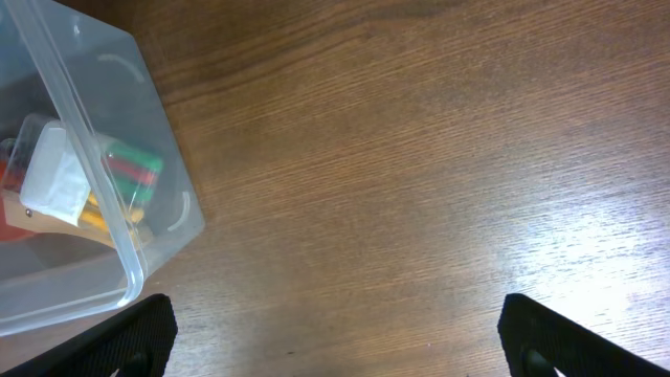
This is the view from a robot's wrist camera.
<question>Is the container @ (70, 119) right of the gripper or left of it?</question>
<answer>Left.</answer>
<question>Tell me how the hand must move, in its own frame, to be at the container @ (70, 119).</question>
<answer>Left 13.4 cm, then up 3.1 cm, then forward 9.8 cm.</answer>
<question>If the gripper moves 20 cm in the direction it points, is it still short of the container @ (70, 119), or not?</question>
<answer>No.</answer>
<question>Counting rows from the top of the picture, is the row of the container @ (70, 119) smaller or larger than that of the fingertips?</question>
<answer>Smaller.</answer>
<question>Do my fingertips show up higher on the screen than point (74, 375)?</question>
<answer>Yes.</answer>
